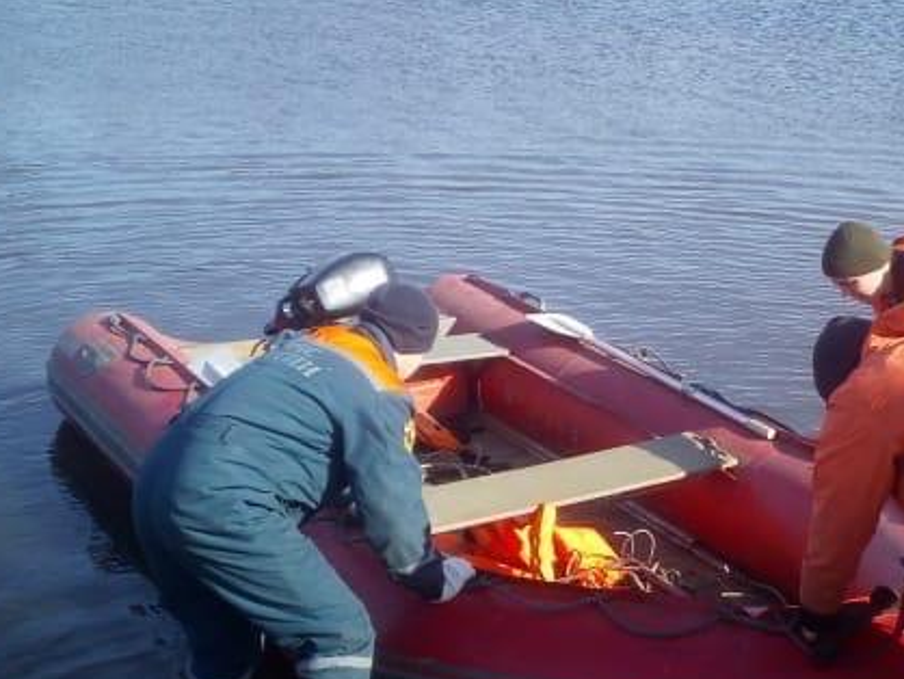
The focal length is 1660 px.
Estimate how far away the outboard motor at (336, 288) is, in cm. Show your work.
Endpoints: (264, 332), (393, 270)
Actual span ≈ 35.5 cm
Span in pixels = √((393 - 264)² + (332 - 270)²) = 143 px
Depth = focal length × actual span / span in pixels = 1660 × 35.5 / 143 = 412.1 cm
